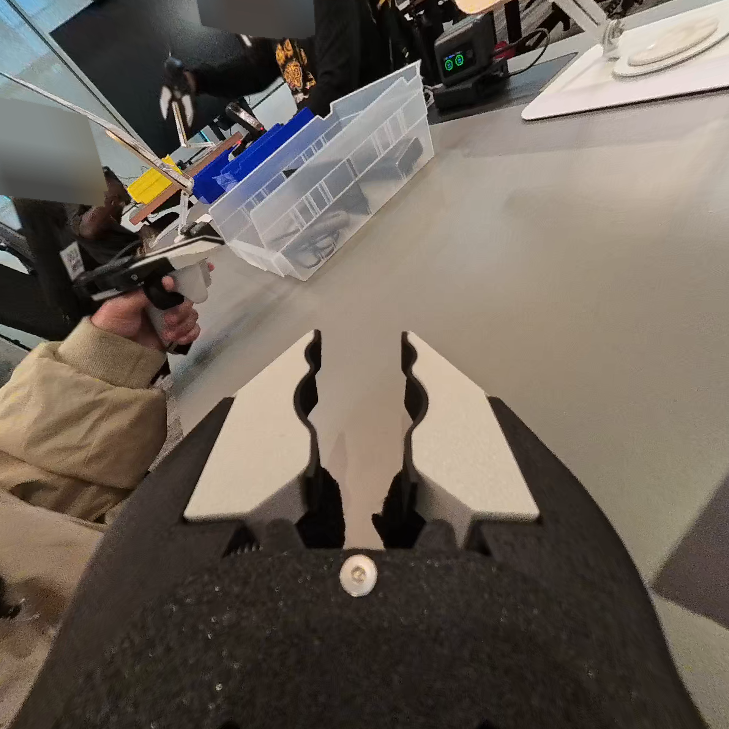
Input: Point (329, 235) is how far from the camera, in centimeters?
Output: 38.8 centimeters.
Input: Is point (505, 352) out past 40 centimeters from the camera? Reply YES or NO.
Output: NO.
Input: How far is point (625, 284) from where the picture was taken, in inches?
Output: 7.2 inches.
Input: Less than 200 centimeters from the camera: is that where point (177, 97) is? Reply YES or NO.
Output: YES.
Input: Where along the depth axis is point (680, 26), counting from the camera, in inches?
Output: 12.0 inches.
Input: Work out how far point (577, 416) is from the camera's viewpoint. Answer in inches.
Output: 6.1 inches.
